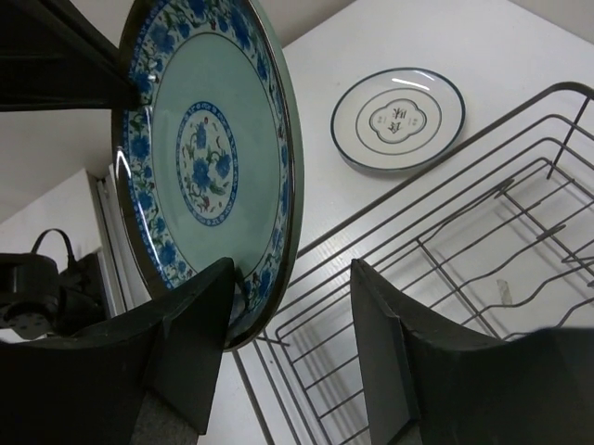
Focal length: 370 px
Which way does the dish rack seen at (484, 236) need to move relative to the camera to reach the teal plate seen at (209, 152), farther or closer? closer
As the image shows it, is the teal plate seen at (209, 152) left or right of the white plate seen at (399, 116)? left
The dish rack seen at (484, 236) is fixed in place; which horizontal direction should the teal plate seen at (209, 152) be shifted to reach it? right
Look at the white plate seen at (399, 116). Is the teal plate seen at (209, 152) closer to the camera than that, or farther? closer
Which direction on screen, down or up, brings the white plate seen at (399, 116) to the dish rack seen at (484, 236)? down
